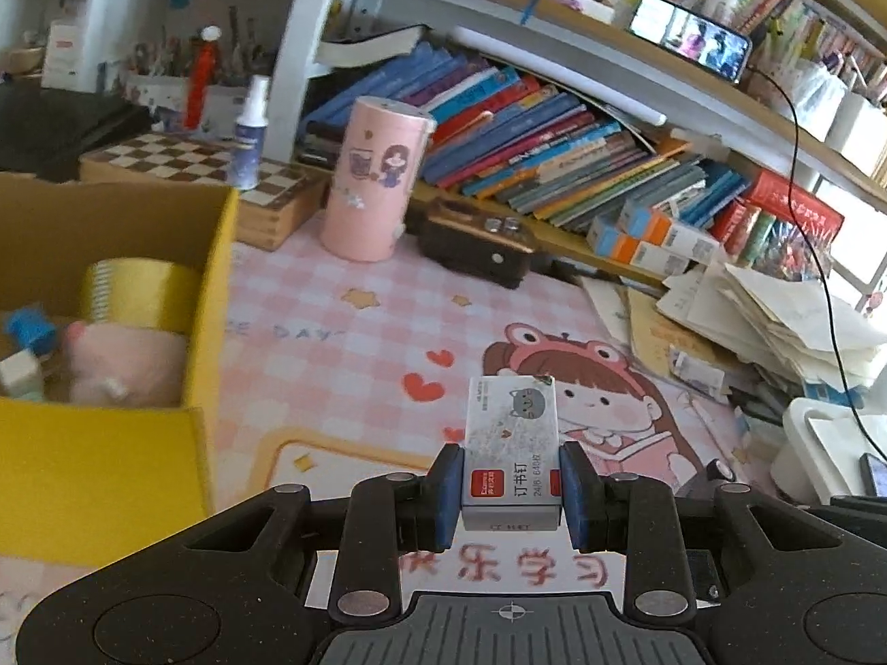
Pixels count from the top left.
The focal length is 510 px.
Subtracting the camera distance of the pink cylinder at x=389, y=134 from that of the pink plush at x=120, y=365, is the result negative or positive? Return JSON.
Answer: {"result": "negative"}
A shout from the camera bounces off each object. Which of the tape roll or the pink cylinder at x=389, y=134 sends its echo back slower? Return JSON.
Answer: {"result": "the pink cylinder"}
Where would you grab the pink plush, its right or left side, to pull it out toward the nearest side edge of the image? Return JSON.
Answer: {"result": "left"}
In pixel coordinates where y counts downward from the top row, which of the pink cylinder at x=389, y=134 or the pink plush has the larger y value? Return JSON.
Answer: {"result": "the pink plush"}
If the pink cylinder at x=389, y=134 tows the tape roll behind it, which way is the pair heading in the image, left or right? Return JSON.
Answer: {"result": "right"}
If a grasp were aimed at the exact centre of this view, on which side of the gripper would the pink plush be, right or left? Return JSON.
Answer: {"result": "left"}
